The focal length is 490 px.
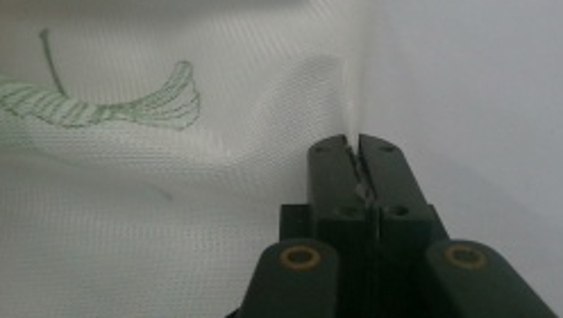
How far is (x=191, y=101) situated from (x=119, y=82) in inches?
0.86

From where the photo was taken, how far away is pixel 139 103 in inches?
4.72

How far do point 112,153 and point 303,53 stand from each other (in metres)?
0.051

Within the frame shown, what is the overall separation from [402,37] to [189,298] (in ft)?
0.332

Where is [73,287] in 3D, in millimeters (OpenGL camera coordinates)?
(-45, -28, -109)

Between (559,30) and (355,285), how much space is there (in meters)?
0.125

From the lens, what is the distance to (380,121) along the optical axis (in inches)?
5.72

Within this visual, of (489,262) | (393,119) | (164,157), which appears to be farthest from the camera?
(393,119)

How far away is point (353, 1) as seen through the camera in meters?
0.134

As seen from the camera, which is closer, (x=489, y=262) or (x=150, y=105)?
(x=489, y=262)

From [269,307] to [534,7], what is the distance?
5.64 inches

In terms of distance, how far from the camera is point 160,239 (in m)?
0.111

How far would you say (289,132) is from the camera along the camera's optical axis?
0.361 feet

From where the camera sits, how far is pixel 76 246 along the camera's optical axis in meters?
0.112

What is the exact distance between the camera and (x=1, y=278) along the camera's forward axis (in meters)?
0.110

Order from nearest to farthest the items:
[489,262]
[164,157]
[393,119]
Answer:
[489,262]
[164,157]
[393,119]

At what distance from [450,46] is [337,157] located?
0.257 feet

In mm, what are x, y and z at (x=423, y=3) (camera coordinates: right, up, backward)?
(46, 51, -157)

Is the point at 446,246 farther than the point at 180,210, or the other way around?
the point at 180,210

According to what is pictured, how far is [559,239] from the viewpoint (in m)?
0.135

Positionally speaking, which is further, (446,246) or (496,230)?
(496,230)

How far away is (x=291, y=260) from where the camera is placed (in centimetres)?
7.3

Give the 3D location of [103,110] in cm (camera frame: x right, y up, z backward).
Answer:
(-4.1, 1.1, -11.6)
